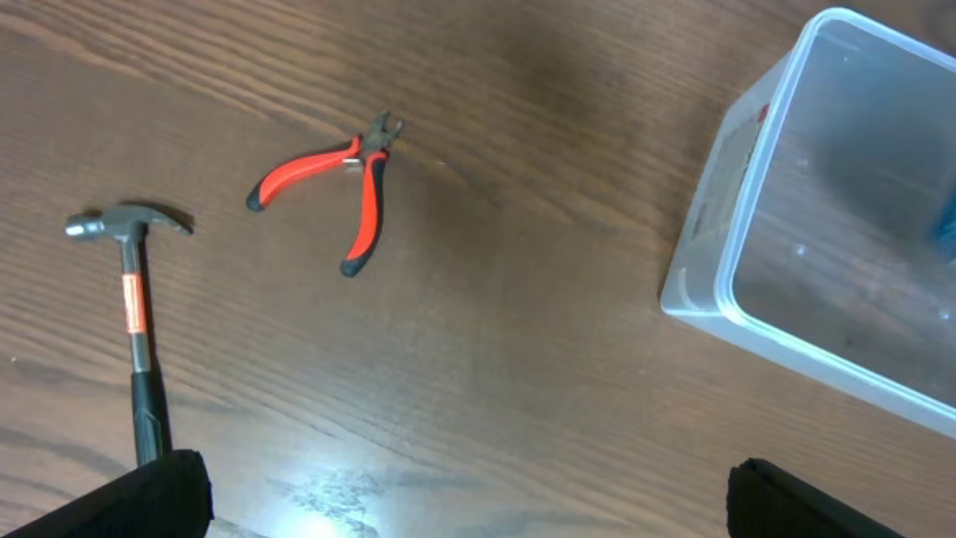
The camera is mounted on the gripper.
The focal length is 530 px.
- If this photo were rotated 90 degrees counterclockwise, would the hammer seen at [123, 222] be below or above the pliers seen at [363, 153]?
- Below
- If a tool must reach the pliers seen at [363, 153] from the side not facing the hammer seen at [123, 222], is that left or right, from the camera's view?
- Right
